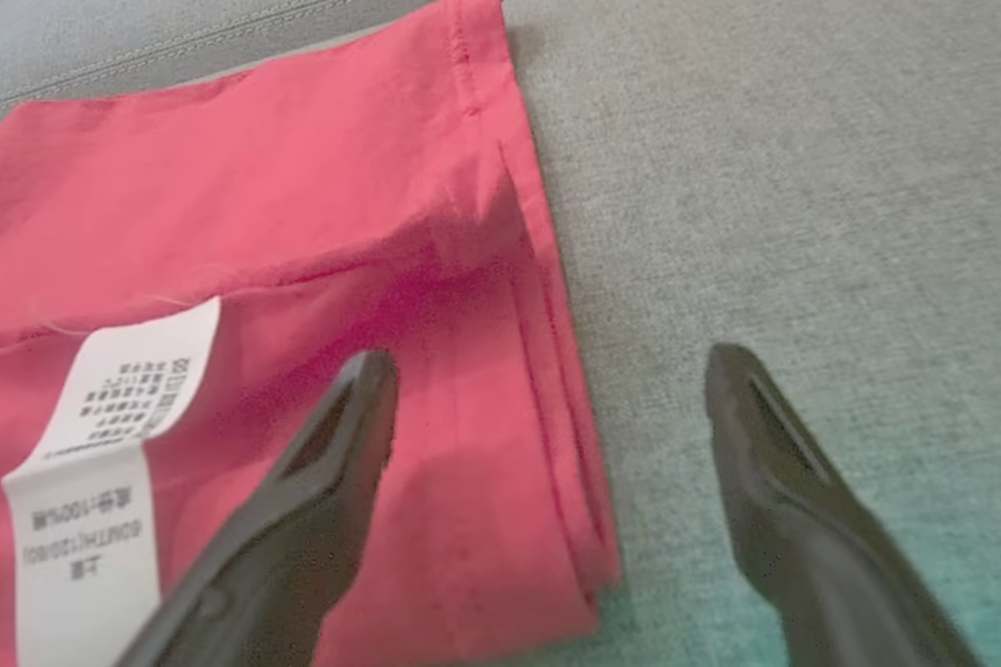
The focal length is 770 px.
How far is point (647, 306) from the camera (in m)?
0.14
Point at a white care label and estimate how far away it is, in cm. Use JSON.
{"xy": [77, 488], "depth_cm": 11.0}
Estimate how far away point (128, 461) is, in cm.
11.2
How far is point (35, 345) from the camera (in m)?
0.16
